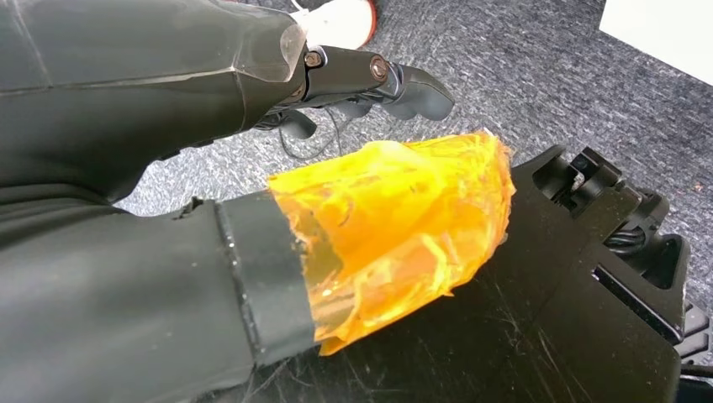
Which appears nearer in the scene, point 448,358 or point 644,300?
point 448,358

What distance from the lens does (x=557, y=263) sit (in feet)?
0.446

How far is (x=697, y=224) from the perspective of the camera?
0.528 m

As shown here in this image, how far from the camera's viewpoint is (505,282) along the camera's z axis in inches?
4.74

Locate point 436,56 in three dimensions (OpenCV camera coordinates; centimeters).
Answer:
(15.9, -29.2, 71.8)

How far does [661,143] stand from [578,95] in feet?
0.456

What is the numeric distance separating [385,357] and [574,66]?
0.670 metres

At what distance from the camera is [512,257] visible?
130 mm

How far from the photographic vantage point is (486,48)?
0.669m

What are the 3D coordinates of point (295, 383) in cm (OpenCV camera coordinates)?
(-1.4, 4.2, 8.5)

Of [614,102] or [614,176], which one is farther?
[614,102]

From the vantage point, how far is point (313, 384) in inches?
3.36

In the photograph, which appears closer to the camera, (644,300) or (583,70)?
(644,300)

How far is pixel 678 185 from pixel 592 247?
0.543 meters

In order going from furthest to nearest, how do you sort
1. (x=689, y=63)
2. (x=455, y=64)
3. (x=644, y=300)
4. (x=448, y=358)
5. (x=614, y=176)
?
(x=455, y=64)
(x=689, y=63)
(x=614, y=176)
(x=644, y=300)
(x=448, y=358)

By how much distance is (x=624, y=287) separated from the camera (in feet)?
0.464

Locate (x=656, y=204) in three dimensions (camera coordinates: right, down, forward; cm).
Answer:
(15.4, 0.0, 18.5)

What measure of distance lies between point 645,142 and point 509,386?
0.626 m

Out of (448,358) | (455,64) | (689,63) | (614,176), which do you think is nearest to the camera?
(448,358)

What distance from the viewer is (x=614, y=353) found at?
116 millimetres

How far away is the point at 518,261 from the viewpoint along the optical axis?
0.130 meters

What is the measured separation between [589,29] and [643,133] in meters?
0.188

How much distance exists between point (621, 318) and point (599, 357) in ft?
0.080
